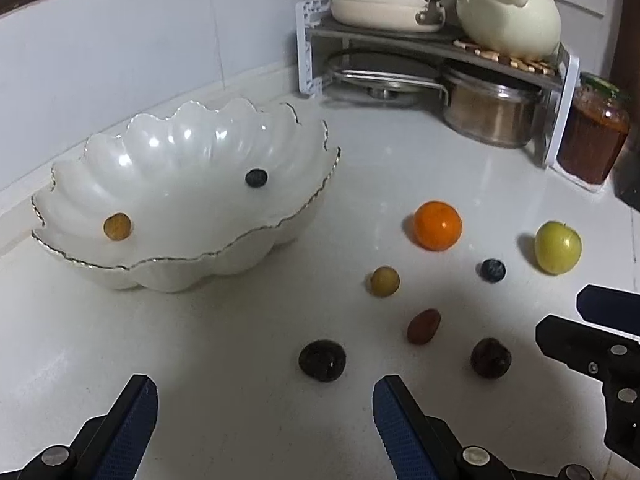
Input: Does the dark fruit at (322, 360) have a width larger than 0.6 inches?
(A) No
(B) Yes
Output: B
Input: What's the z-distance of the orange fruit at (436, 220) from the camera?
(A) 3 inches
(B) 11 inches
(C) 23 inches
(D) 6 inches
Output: B
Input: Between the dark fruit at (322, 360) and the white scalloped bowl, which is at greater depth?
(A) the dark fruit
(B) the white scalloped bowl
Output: B
